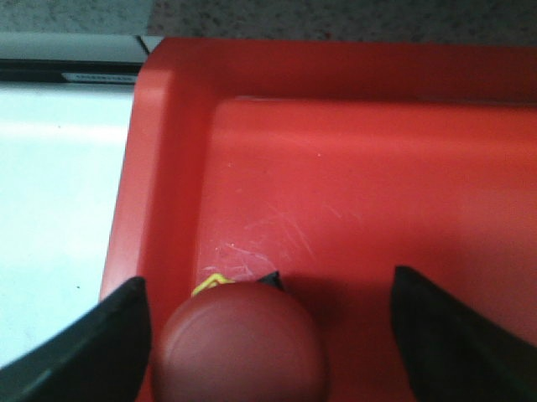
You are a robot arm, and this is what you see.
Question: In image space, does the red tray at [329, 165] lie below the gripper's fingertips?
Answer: no

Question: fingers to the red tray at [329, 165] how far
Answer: 0.076 m

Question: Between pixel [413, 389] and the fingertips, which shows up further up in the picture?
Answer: the fingertips

